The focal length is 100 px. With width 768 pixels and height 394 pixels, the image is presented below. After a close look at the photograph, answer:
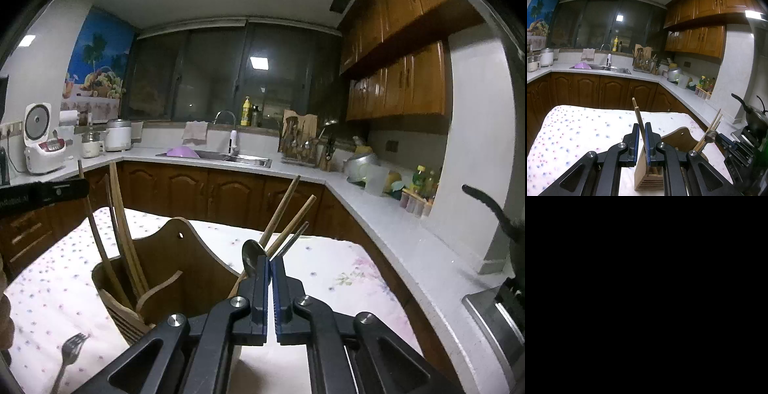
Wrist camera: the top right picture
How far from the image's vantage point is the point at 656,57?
1502 mm

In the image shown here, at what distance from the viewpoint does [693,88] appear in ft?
3.989

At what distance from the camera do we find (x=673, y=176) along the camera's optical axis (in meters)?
0.044

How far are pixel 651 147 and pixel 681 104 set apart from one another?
0.780m

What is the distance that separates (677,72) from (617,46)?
3.359 feet

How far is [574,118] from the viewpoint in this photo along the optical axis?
1.147 ft

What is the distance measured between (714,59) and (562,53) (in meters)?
2.205

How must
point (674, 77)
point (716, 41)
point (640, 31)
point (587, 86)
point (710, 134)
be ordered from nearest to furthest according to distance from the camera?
1. point (710, 134)
2. point (716, 41)
3. point (587, 86)
4. point (674, 77)
5. point (640, 31)

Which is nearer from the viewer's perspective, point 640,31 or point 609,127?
point 609,127

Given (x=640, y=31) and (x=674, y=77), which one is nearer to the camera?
(x=674, y=77)

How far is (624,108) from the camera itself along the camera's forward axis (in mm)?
1298

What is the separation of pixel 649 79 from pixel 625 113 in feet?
2.705

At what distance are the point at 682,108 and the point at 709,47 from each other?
69.4cm

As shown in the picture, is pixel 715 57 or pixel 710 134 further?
pixel 715 57

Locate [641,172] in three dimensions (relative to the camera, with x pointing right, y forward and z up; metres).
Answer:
(-0.009, 0.158, -0.145)

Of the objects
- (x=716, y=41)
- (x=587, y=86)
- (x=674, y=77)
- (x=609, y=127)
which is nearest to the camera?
(x=609, y=127)

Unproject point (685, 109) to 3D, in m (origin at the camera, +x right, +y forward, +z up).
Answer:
(0.296, 0.750, -0.087)

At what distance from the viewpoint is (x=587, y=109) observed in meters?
0.436

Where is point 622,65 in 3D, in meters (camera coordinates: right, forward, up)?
(-0.393, 1.560, 0.524)

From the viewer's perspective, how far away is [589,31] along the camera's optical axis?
4.235ft

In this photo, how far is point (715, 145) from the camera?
0.409 m

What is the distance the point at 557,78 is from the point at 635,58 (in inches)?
45.03

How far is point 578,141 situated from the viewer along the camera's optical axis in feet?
0.851
